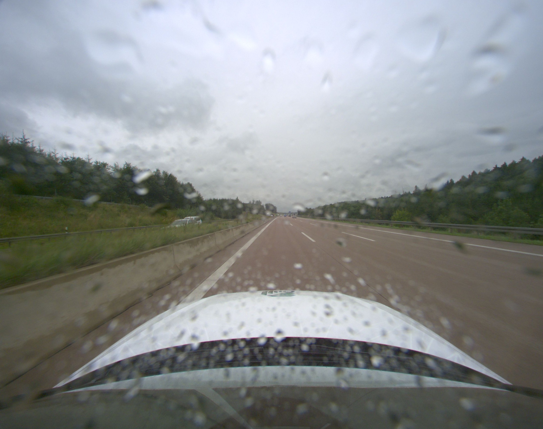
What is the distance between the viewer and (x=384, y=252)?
8.04 meters

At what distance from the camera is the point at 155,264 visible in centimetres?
447

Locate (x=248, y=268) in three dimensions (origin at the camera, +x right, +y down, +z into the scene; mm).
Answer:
(-768, 1563, 5824)

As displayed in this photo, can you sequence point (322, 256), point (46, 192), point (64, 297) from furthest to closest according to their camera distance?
point (46, 192) → point (322, 256) → point (64, 297)

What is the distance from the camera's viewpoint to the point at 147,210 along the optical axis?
48.0 metres

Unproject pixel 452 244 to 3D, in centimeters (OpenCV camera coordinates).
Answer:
(866, 151, 993)

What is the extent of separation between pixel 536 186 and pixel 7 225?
142085mm

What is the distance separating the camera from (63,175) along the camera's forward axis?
3868 cm

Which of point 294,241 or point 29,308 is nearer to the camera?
point 29,308

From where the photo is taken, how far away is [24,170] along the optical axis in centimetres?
3337

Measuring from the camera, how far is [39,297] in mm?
2310

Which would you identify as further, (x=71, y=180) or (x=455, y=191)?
(x=455, y=191)

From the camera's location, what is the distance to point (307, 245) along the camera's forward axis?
391 inches

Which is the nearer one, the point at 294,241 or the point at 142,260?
the point at 142,260

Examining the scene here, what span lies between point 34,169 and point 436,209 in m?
95.4

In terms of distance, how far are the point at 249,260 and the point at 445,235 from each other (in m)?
14.0

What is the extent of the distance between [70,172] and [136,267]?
2164 inches

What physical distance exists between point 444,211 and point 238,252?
77.1m

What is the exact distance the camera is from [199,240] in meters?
7.04

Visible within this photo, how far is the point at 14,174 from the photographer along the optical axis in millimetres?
32316

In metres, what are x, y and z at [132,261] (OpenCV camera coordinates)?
(-2.70, 0.91, 3.85)

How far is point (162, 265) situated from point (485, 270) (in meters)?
8.19

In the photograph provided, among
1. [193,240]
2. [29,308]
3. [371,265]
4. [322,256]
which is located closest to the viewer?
[29,308]
